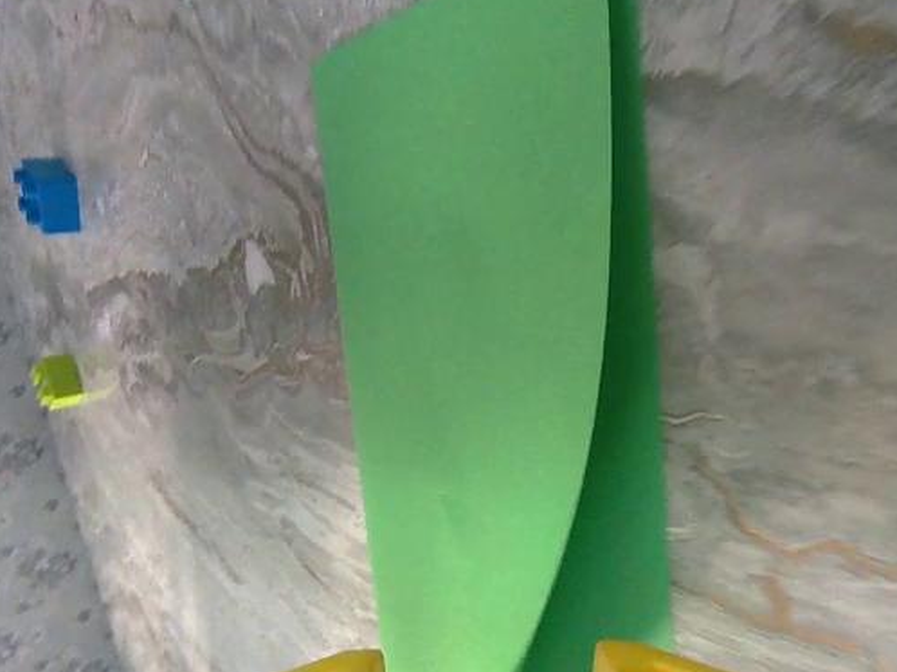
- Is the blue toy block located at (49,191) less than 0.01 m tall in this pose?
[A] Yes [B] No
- B
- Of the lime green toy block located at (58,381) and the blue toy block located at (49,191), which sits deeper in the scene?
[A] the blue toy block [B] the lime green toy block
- B
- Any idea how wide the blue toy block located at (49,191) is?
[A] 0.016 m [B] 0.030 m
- B
